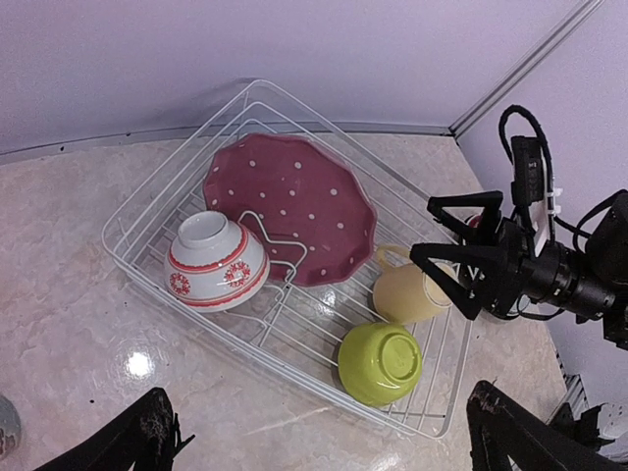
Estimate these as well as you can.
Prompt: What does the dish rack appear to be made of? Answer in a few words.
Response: Metal wire

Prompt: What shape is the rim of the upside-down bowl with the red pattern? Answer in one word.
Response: Round

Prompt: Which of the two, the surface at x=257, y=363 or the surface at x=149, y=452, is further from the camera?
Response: the surface at x=257, y=363

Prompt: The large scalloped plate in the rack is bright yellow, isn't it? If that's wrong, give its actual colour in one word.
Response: Maroon

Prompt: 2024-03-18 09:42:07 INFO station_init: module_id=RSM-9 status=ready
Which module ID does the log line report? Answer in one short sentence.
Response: The module ID is RSM-9.

